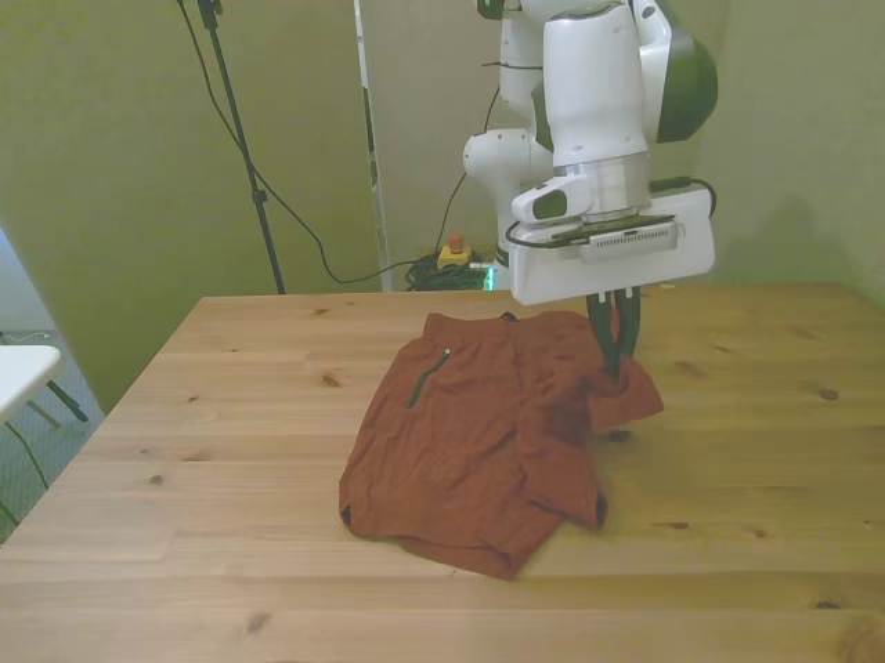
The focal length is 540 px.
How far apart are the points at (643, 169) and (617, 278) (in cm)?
10.3
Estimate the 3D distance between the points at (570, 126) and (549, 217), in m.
0.080
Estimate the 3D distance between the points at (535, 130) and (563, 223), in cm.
11.4
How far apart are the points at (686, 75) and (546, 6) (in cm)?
23.4
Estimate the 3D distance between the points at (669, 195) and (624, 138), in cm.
8.7
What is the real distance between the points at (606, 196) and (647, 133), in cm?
12.2
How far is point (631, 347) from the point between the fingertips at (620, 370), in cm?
3.2
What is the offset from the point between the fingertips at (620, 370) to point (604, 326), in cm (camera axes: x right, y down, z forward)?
-2.4, -4.6, -2.6
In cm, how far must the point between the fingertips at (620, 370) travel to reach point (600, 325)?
6.2
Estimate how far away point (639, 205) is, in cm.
48.9
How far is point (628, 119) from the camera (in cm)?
46.9
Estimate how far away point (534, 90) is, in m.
0.543
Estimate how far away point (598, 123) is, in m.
0.467
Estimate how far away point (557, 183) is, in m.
0.509
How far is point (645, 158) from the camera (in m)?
0.484
